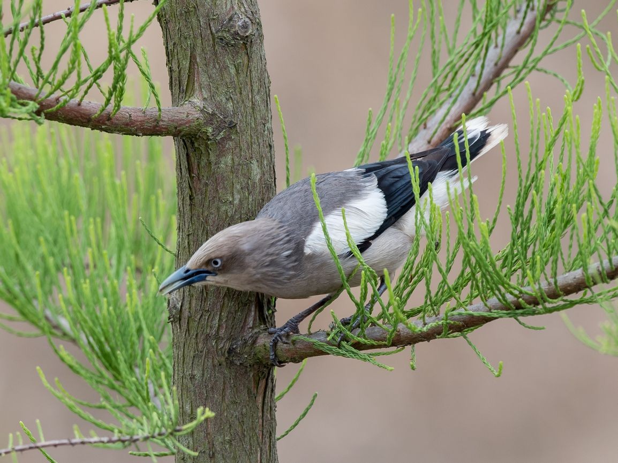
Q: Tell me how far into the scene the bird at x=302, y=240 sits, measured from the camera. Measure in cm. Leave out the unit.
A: 50.8
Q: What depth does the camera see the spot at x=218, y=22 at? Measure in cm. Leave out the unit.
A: 46.2
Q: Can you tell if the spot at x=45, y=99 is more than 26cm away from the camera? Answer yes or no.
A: yes
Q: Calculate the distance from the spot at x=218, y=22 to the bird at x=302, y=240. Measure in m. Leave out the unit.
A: 0.125
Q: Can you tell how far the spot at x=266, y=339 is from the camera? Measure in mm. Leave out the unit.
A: 482
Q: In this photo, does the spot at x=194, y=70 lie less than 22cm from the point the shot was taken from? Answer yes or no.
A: no
